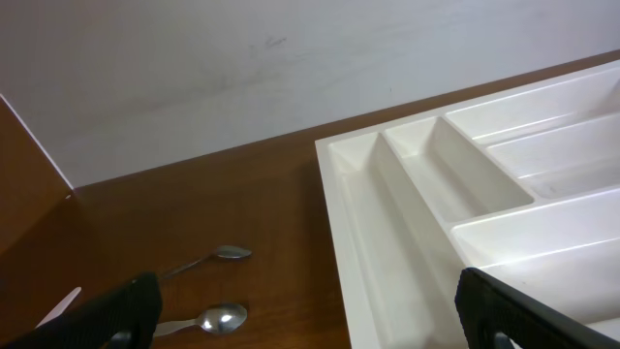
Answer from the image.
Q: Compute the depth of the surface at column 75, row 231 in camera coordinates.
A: 19.7 inches
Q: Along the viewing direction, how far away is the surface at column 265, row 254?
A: 13.8 inches
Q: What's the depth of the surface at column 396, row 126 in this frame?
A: 16.8 inches
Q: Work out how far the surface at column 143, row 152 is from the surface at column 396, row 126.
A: 19.0 inches
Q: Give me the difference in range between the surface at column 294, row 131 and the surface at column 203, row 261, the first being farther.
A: 9.7 inches
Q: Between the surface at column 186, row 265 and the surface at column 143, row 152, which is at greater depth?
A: the surface at column 143, row 152
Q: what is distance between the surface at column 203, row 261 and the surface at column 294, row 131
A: 12.7 inches
